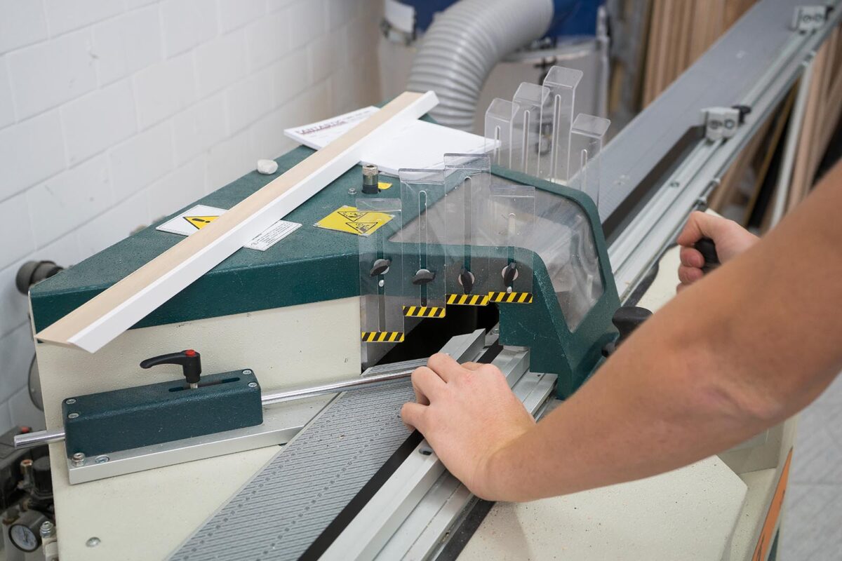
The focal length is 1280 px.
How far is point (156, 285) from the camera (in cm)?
111.9
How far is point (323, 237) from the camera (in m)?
1.222
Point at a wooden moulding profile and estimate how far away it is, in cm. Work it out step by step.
Location: (227, 233)
Opposite edges: (59, 344), (433, 95)
Span in pixels = √((433 − 59)² + (344 − 95)²) = 449 px
Physical span ≈ 41.2 cm
Depth = focal length × physical span / span in pixels = 1280 × 41.2 / 449 = 117.5 cm
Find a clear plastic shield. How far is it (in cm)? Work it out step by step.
Location: (466, 228)
Opposite edges: (466, 154), (466, 303)
Span in pixels = 303 − 154 = 149 px
Physical span ≈ 14.3 cm
Depth = focal length × physical span / span in pixels = 1280 × 14.3 / 149 = 122.8 cm
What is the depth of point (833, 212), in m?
0.782
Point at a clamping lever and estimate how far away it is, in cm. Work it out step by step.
Location: (181, 359)
Opposite edges: (142, 361), (201, 368)
Span in pixels = √((201 − 142)² + (368 − 361)²) = 59 px
Physical span ≈ 5.3 cm
Depth = focal length × physical span / span in pixels = 1280 × 5.3 / 59 = 115.0 cm
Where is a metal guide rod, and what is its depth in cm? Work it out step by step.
Location: (264, 399)
Opposite edges: (14, 442), (412, 372)
Span in pixels = √((412 − 14)² + (442 − 372)²) = 404 px
Physical span ≈ 38.2 cm
Depth = focal length × physical span / span in pixels = 1280 × 38.2 / 404 = 121.0 cm
